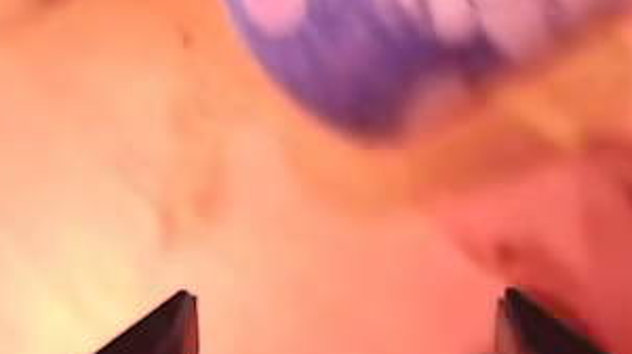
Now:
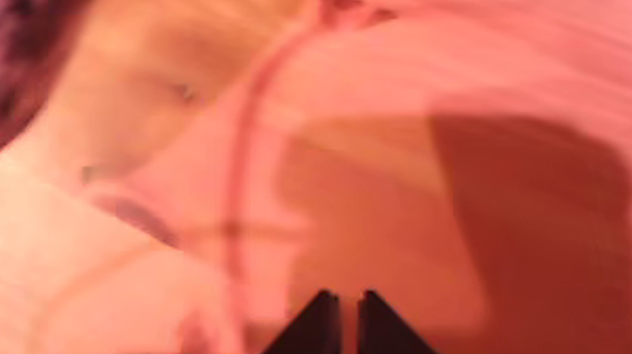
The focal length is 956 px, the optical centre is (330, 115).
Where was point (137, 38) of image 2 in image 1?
[583, 127]
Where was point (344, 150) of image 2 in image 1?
out of view
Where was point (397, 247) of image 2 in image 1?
out of view
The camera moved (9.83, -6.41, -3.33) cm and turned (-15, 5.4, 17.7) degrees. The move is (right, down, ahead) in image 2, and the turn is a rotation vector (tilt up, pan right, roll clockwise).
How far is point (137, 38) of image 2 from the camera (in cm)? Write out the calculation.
Same point in image 1: (583, 127)
Lens distortion: small
Without the rotation = (583, 127) rotated by (15, -5.4, -17.7) degrees = (450, -189)
Disparity in x = 450 - 137 = 313 px
Pixels from centre = 450 - 330 = 120 px
Depth = (focal length * move right - pixels from centre * move ahead) / disparity = (956 * 9.83 - 120 * (-3.33)) / 313 = (9397.48 - (-399.6)) / 313 = 9797.08 / 313 = 31.3 cm
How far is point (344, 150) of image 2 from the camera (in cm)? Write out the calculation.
Same point in image 1: out of view, so can't triangulate
Depth ~ 28.2 cm
